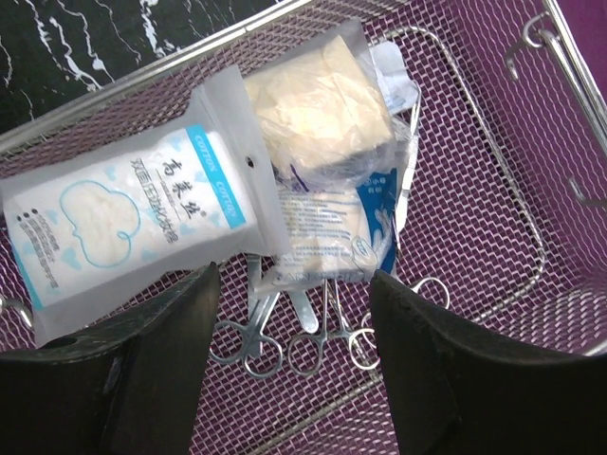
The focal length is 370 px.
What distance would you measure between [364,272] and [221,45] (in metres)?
0.147

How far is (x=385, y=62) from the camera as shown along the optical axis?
24.8cm

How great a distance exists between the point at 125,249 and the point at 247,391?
0.125 metres

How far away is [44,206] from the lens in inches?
7.64

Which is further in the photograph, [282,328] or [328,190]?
[282,328]

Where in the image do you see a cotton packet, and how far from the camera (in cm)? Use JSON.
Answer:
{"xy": [133, 213], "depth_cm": 19.7}

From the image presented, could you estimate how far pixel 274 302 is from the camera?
0.808 feet

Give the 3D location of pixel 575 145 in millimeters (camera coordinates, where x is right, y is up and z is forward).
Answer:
(169, 51, 223)

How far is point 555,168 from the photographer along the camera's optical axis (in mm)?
244

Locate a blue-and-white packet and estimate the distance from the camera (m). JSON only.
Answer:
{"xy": [332, 223], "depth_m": 0.222}

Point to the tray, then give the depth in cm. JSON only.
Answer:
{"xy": [474, 199], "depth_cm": 26.3}

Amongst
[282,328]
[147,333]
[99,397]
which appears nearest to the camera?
[99,397]

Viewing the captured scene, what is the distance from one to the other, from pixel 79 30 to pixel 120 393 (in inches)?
10.20

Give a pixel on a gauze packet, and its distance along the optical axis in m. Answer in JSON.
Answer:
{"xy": [318, 109], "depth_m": 0.218}

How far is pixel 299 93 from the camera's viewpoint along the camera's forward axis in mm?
217

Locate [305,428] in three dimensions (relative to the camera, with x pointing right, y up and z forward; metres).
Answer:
(0.006, -0.136, 0.253)

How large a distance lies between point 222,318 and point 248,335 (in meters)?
0.021

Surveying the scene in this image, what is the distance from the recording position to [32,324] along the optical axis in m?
0.209

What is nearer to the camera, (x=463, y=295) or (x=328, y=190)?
(x=328, y=190)

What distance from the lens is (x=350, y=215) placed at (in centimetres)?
22.5

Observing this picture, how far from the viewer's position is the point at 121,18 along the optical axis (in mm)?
242
